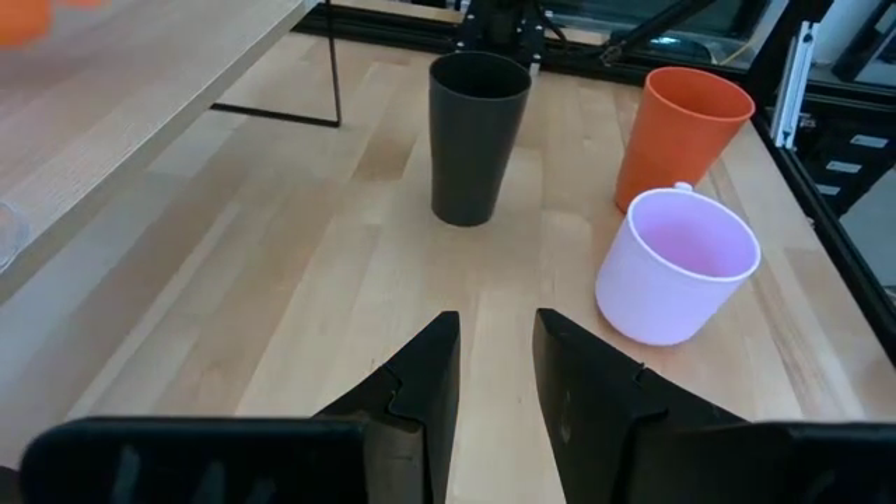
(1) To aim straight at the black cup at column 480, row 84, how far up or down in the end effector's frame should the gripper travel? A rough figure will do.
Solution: up 0.06 metres
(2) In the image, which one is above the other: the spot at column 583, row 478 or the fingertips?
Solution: the fingertips
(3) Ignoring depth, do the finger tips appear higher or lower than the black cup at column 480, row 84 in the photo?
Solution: lower
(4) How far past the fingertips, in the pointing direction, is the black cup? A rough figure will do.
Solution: 0.30 metres
